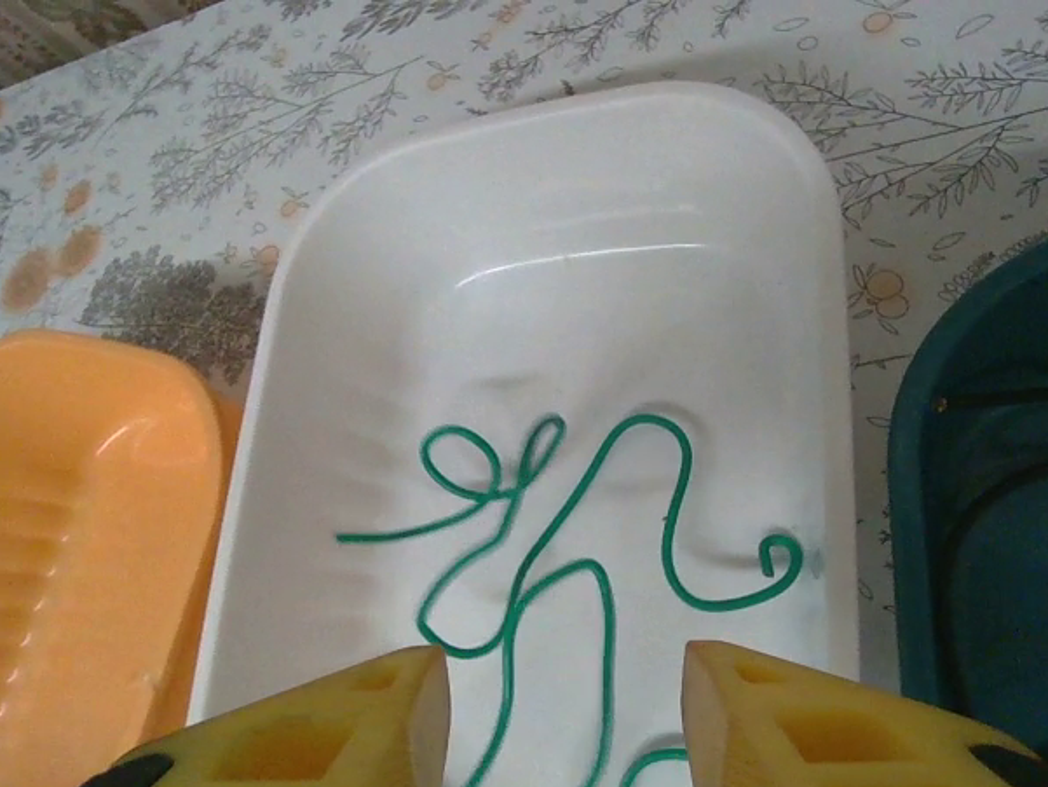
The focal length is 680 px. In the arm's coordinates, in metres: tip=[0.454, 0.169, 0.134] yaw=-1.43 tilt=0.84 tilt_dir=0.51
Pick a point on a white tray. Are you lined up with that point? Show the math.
White tray: at (605, 257)
Going straight down, the gripper lands at: (713, 662)
Offset right in the picture: about -0.023 m
Offset up in the picture: about 0.131 m
Picture right, in the arm's axes = (cos(yaw), sin(yaw)) = (cos(-1.43), sin(-1.43)) = (0.140, -0.990)
Picture up, in the arm's axes = (-sin(yaw), cos(yaw)) = (0.990, 0.140)
Move = offset right * picture right + offset up * picture up = -0.023 * (0.140, -0.990) + 0.131 * (0.990, 0.140) = (0.126, 0.041) m
Goal = tip + move = (0.454, 0.169) + (0.126, 0.041) = (0.580, 0.210) m
Length of the move = sqrt(0.126^2 + 0.041^2) = 0.133 m
Lined up (within 0.02 m)? 0.133 >= 0.02, so no
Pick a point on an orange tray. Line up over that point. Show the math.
Orange tray: at (112, 435)
Going straight down, the gripper lands at: (713, 662)
Offset right in the picture: about -0.256 m
Offset up in the picture: about 0.098 m
Picture right, in the arm's axes = (cos(yaw), sin(yaw)) = (cos(-1.43), sin(-1.43)) = (0.140, -0.990)
Picture up, in the arm's axes = (-sin(yaw), cos(yaw)) = (0.990, 0.140)
Move = offset right * picture right + offset up * picture up = -0.256 * (0.140, -0.990) + 0.098 * (0.990, 0.140) = (0.061, 0.267) m
Goal = tip + move = (0.454, 0.169) + (0.061, 0.267) = (0.515, 0.436) m
Length of the move = sqrt(0.061^2 + 0.267^2) = 0.274 m
Lined up before moving (within 0.02 m)? 0.274 >= 0.02, so no
